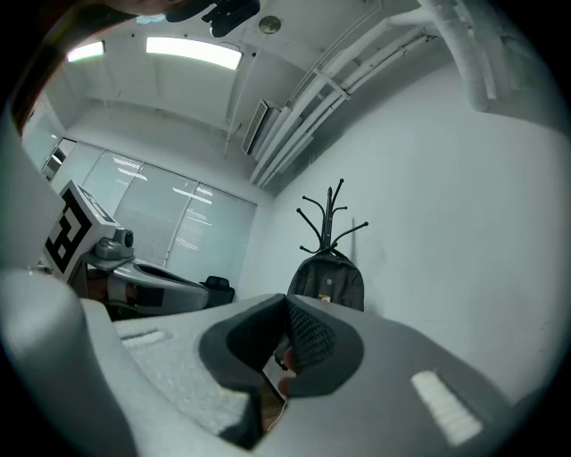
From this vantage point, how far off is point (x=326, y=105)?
about 1.05 m

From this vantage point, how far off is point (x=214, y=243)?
about 1.95 m

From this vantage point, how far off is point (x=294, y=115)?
about 1.24 m

